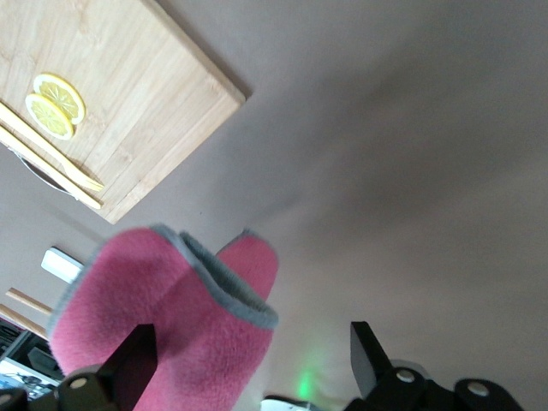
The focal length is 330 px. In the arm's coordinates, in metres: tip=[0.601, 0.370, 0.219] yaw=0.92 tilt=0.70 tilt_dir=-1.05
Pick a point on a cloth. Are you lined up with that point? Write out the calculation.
Cloth: pixel (171, 326)
Where the gripper would land, going straight down: (254, 327)
Offset right in the image ≈ -0.037 m
Offset up in the image ≈ 0.003 m
Image right, in the arm's axes = (cos(yaw), sin(yaw)) = (cos(0.92), sin(0.92)) = (0.606, 0.796)
Image up, in the arm's axes = (-sin(yaw), cos(yaw)) = (-0.796, 0.606)
Move = offset right × image right + offset up × image up = -0.037 × (0.606, 0.796) + 0.003 × (-0.796, 0.606) = (-0.025, -0.028) m
Target = tip + move = (0.601, 0.370) + (-0.025, -0.028) = (0.576, 0.342) m
Distance to move = √((-0.025)² + (-0.028)²) = 0.038 m
Lined up (within 0.02 m)? 0.038 ≥ 0.02, so no
